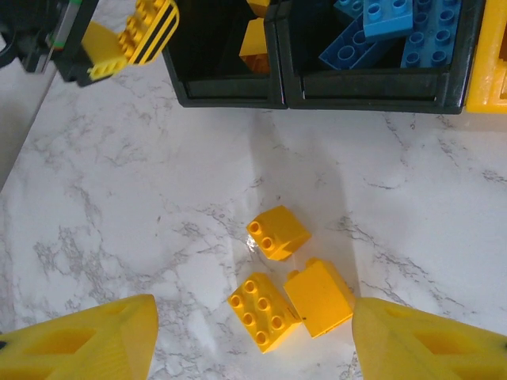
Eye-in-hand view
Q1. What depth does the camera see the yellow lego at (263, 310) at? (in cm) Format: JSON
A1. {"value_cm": 21.9}

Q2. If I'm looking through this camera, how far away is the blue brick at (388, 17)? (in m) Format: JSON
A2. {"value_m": 0.211}

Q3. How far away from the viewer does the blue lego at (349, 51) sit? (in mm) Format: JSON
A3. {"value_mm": 245}

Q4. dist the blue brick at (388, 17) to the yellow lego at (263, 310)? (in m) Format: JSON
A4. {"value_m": 0.220}

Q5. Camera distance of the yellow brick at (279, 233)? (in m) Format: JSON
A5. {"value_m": 0.226}

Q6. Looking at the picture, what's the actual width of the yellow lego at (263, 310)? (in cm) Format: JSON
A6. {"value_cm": 3.4}

